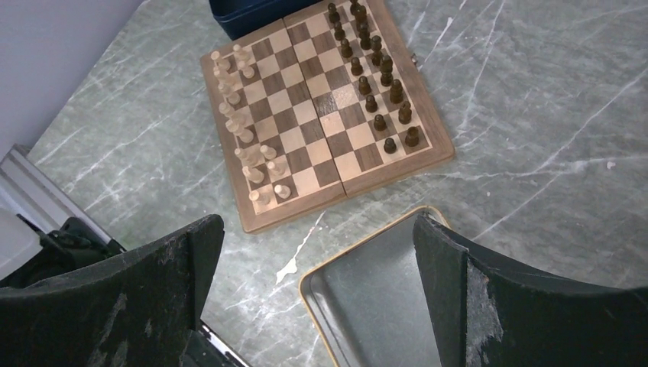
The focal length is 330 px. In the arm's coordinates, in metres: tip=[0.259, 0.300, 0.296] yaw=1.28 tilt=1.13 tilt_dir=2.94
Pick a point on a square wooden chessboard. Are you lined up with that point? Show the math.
Square wooden chessboard: at (309, 118)
Spot straight below the gripper: (370, 251)
Offset right in the picture ≈ -0.076 m
Offset up in the picture ≈ 0.176 m
Picture right, in the arm's axes = (cos(yaw), sin(yaw)) = (cos(1.28), sin(1.28)) = (0.287, 0.958)
Picture up, in the arm's axes = (-sin(yaw), cos(yaw)) = (-0.958, 0.287)
Move = offset right × picture right + offset up × picture up = -0.076 × (0.287, 0.958) + 0.176 × (-0.958, 0.287) = (-0.190, -0.022) m
Target = tip + move = (0.259, 0.300) + (-0.190, -0.022) = (0.069, 0.278) m
Distance to move = √((-0.190)² + (-0.022)²) = 0.191 m
Lined up (within 0.02 m)? 0.191 ≥ 0.02, so no
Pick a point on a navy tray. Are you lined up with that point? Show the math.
Navy tray: at (241, 15)
Spot straight below the gripper: (370, 251)
Offset right in the picture ≈ -0.171 m
Offset up in the picture ≈ 0.335 m
Picture right, in the arm's axes = (cos(yaw), sin(yaw)) = (cos(1.28), sin(1.28)) = (0.287, 0.958)
Picture up, in the arm's axes = (-sin(yaw), cos(yaw)) = (-0.958, 0.287)
Move = offset right × picture right + offset up × picture up = -0.171 × (0.287, 0.958) + 0.335 × (-0.958, 0.287) = (-0.370, -0.068) m
Target = tip + move = (0.259, 0.300) + (-0.370, -0.068) = (-0.111, 0.232) m
Distance to move = √((-0.370)² + (-0.068)²) = 0.376 m
Lined up (within 0.02 m)? 0.376 ≥ 0.02, so no
